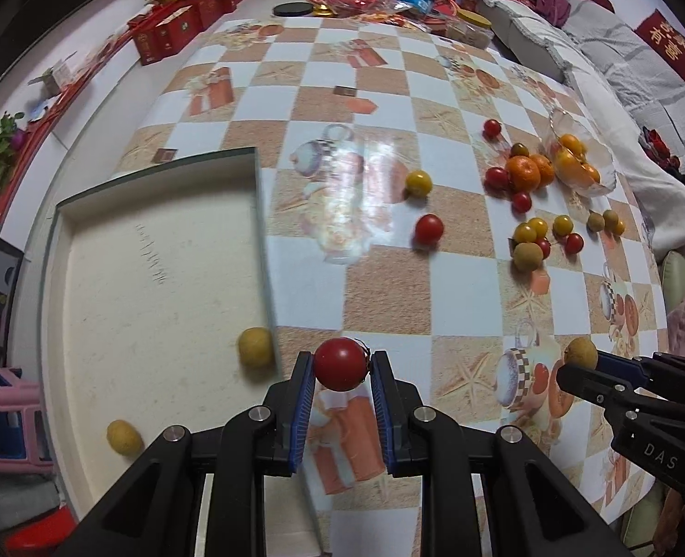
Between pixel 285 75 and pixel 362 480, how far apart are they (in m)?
0.409

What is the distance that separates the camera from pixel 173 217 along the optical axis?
19.9cm

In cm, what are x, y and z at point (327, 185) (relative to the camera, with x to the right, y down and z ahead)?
(-1.2, -7.6, 22.6)

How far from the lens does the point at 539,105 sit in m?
0.320

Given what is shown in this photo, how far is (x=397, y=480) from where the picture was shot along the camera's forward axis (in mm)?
160

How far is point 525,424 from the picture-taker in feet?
0.574

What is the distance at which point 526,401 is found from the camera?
0.181 meters

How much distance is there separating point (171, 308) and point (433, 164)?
25.3 cm

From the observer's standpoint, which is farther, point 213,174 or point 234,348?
point 213,174

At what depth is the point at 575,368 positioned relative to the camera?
121mm

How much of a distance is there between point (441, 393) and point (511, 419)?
7.0cm

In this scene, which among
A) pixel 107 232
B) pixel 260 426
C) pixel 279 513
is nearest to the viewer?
pixel 260 426

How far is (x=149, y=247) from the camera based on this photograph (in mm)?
189

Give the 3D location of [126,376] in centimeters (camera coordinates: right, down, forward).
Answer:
(-16.0, 7.1, 15.7)

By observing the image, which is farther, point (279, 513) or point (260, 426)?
point (279, 513)

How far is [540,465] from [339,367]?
0.080 m

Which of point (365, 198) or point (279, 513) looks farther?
point (365, 198)

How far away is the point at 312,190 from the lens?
0.224 meters

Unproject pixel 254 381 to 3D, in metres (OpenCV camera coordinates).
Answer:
(-0.058, 0.067, 0.172)

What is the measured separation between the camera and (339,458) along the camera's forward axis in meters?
0.163

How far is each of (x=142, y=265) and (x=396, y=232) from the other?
0.666 ft

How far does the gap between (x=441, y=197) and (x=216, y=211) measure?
188 millimetres

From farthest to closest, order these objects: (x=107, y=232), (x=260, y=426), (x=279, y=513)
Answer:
(x=107, y=232) → (x=279, y=513) → (x=260, y=426)
